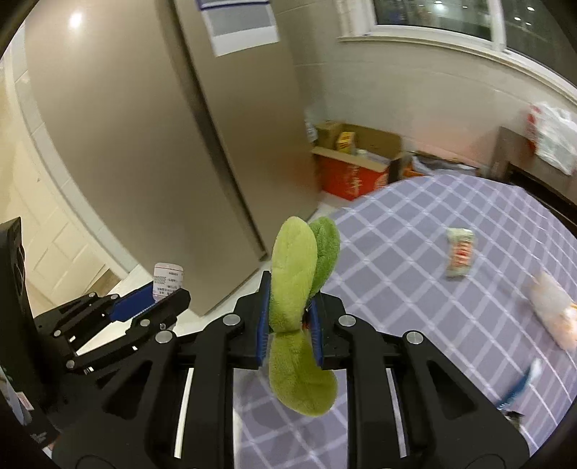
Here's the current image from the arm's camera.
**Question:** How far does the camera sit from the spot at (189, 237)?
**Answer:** 73.1 centimetres

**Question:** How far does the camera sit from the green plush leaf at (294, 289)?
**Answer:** 10.1 centimetres

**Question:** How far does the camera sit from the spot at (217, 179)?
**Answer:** 73.5 centimetres

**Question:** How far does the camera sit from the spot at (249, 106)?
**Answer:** 70.1 centimetres

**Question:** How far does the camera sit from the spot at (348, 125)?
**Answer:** 120.2 centimetres

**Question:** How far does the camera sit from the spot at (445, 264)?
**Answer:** 19.9 centimetres

